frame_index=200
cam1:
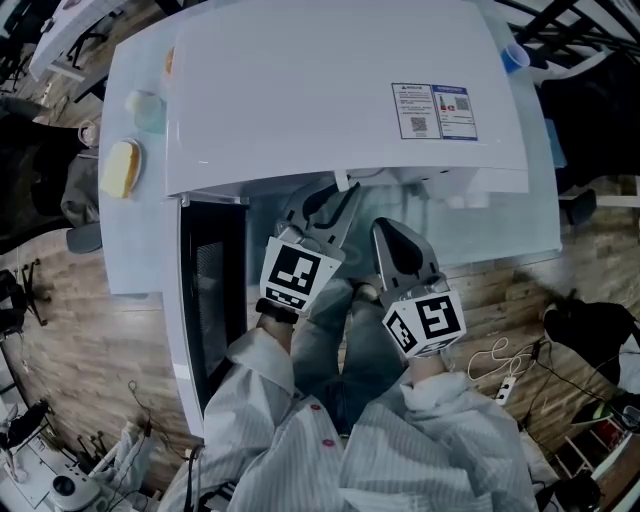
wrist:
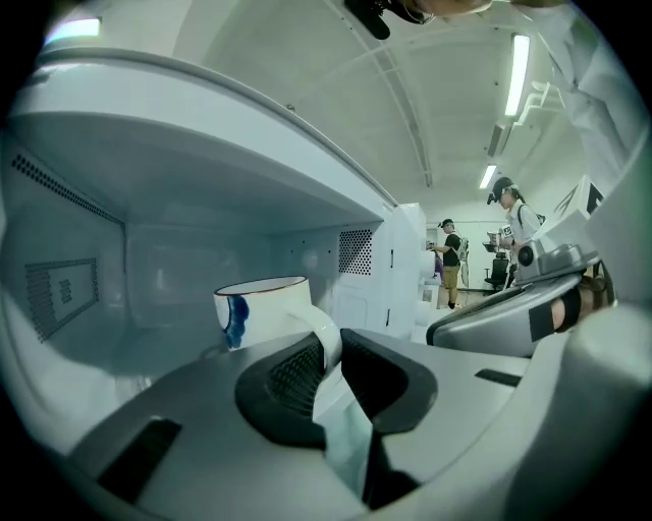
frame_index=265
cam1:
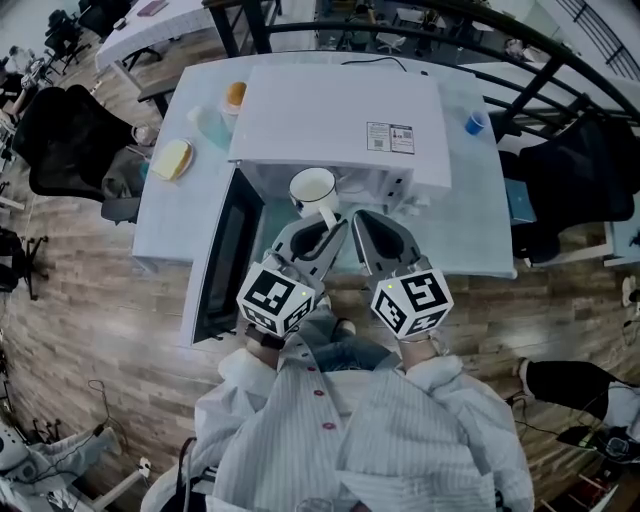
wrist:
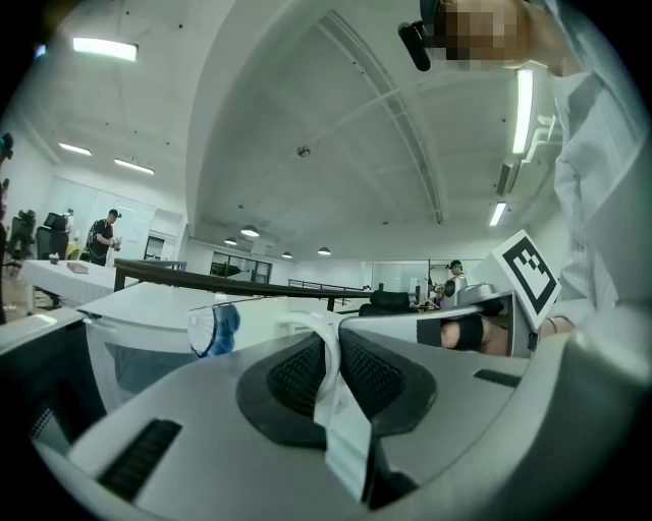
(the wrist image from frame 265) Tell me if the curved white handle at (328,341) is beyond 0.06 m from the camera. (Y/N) Y.
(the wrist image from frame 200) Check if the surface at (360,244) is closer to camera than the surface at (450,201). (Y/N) Y.
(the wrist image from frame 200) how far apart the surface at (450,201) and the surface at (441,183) Taking depth into account, the surface at (450,201) and the surface at (441,183) are 0.66 m apart.
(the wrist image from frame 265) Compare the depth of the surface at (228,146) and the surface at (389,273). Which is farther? Between the surface at (228,146) and the surface at (389,273), the more distant from the lens is the surface at (389,273).
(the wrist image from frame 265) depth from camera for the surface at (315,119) The range from the camera to the surface at (315,119) is 1.92 m.
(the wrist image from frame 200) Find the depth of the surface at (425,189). Measured from the camera, the surface at (425,189) is 4.24 m away.
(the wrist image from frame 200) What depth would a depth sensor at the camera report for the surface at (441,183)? From the lens, the surface at (441,183) is about 3.96 m away.
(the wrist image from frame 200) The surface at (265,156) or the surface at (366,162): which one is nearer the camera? Of the surface at (265,156) and the surface at (366,162), the camera is closer to the surface at (265,156).
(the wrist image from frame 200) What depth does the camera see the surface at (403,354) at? The surface at (403,354) sits 0.06 m from the camera.
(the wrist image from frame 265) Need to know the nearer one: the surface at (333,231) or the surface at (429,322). Looking at the surface at (333,231) and the surface at (429,322), what sits nearer the lens is the surface at (429,322).
